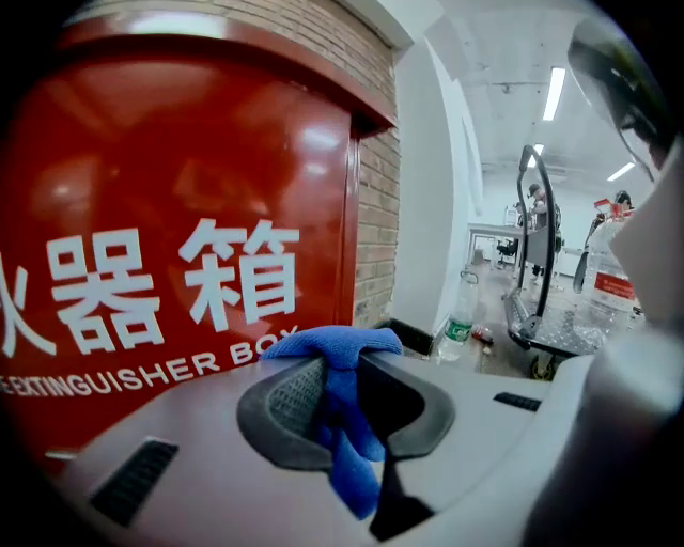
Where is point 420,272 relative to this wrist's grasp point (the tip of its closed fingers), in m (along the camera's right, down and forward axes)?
(0.285, -0.047, 0.449)

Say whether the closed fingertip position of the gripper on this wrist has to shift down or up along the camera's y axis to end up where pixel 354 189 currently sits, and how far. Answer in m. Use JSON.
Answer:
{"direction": "up", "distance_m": 0.106}

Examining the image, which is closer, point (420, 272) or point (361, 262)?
point (361, 262)

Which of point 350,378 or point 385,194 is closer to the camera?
point 350,378

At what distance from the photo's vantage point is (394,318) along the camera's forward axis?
646mm

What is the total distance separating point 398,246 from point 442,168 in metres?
0.331

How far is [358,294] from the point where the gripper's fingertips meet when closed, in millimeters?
397

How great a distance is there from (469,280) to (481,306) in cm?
84.3

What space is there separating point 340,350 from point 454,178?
63.9 cm

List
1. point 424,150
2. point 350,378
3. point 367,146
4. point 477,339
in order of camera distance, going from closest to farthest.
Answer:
point 350,378 < point 367,146 < point 424,150 < point 477,339

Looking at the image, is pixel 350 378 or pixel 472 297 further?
pixel 472 297

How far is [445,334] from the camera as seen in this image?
53.3cm

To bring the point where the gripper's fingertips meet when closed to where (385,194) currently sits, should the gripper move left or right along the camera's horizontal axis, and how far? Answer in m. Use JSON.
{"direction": "right", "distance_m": 0.143}

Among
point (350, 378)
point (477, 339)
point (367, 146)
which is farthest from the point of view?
point (477, 339)

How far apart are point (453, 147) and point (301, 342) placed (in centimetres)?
72.8

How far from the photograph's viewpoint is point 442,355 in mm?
526

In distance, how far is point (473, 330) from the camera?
24.32 inches

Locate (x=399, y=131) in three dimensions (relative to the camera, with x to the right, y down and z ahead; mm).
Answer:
(238, -571, 517)

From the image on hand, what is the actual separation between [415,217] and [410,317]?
38.9 centimetres

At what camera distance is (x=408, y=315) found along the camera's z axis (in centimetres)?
60.6

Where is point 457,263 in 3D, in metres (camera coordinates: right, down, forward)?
(0.493, -0.034, 0.595)

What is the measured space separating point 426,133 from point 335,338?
0.739 meters

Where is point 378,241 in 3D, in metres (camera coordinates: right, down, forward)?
(0.127, -0.099, 0.529)

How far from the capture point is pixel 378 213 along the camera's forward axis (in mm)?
502

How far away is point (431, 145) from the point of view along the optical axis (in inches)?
17.87

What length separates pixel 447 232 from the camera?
1.561 ft

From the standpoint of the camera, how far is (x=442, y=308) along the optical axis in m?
0.558
